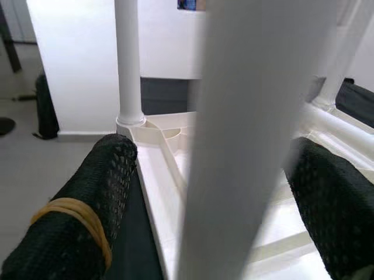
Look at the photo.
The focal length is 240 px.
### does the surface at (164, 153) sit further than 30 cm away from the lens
Yes

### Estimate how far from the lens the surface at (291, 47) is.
6.1 cm

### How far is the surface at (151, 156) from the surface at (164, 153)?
2.0 cm

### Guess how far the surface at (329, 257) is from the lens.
6.8 cm

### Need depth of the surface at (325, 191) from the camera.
7.1 cm

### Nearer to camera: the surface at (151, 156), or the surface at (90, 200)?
The surface at (90, 200)

